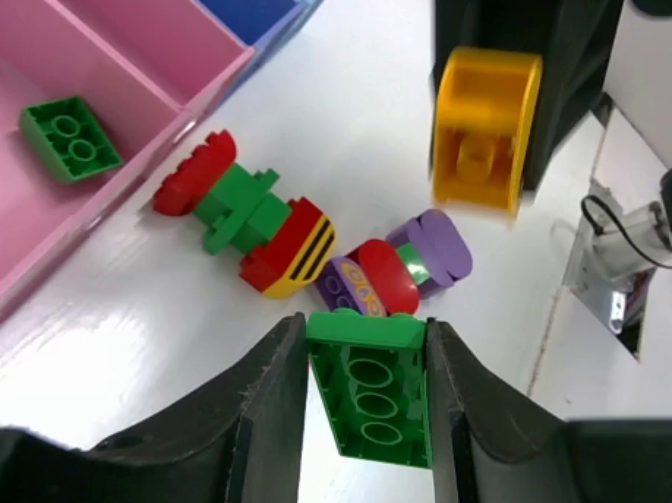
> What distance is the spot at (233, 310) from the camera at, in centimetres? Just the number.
37.2
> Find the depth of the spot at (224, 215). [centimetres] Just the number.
36.9
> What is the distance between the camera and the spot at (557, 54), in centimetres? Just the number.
20.8
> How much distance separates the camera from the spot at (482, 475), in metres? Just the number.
0.061
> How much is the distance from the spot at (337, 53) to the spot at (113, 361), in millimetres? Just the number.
341
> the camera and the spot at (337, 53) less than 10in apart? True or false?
false
